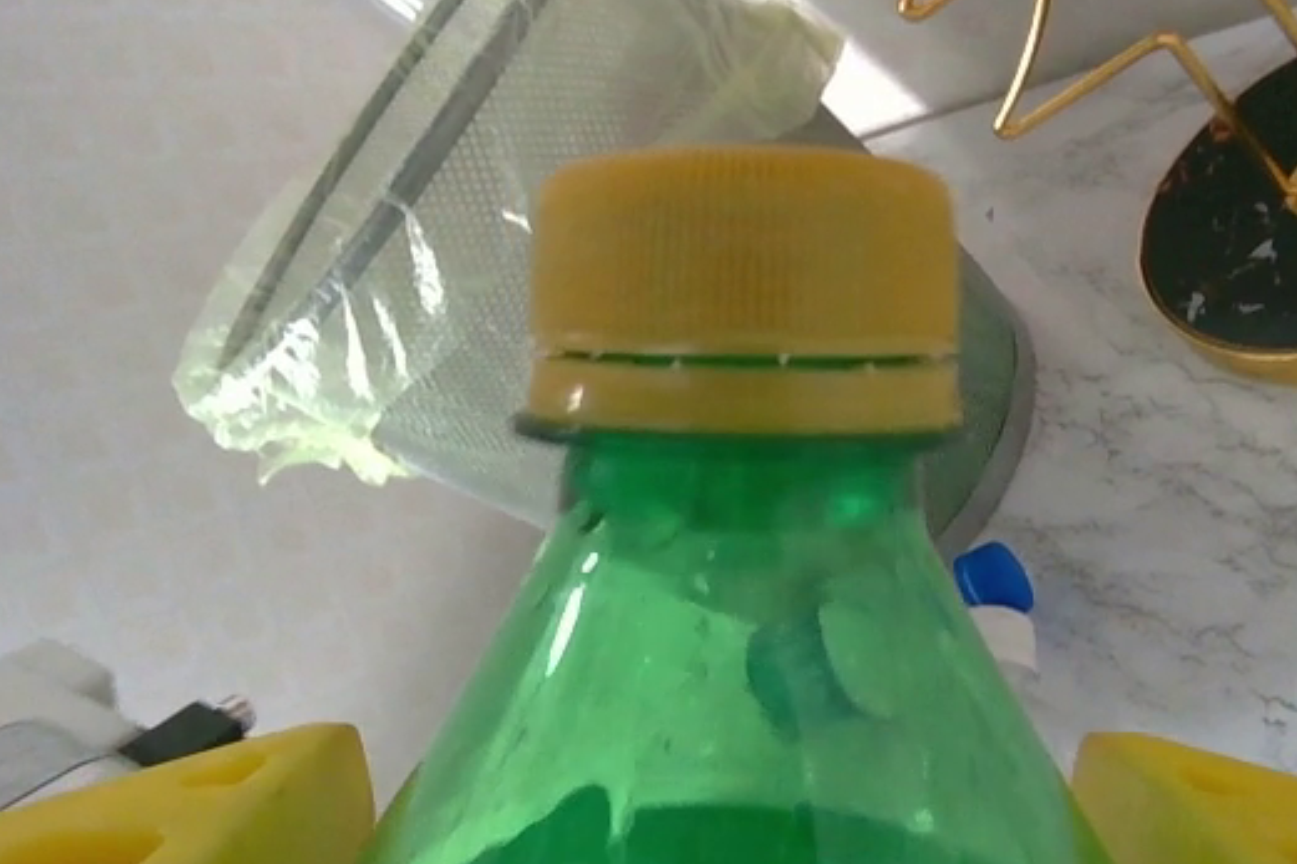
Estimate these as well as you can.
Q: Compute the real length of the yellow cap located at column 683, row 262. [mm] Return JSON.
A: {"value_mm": 37}
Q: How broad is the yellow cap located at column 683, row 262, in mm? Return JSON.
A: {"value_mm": 22}
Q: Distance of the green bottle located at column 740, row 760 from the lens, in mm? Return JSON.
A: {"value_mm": 69}
